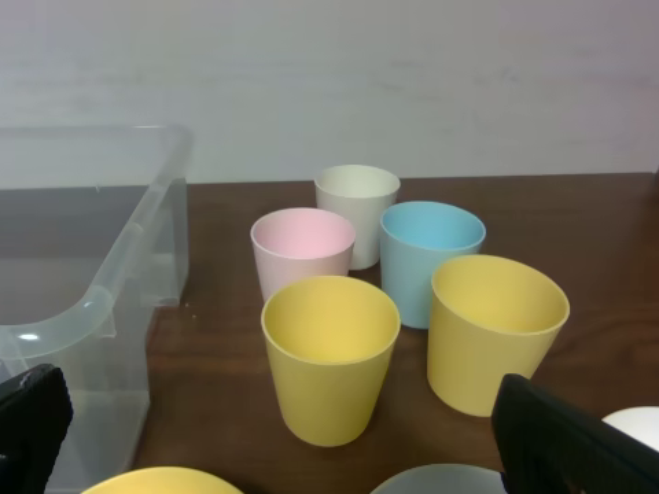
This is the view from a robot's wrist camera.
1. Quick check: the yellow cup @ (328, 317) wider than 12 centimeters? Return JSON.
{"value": false}
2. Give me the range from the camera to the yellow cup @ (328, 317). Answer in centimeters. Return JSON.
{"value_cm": 28.3}
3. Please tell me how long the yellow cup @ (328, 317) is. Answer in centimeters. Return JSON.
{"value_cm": 10.0}
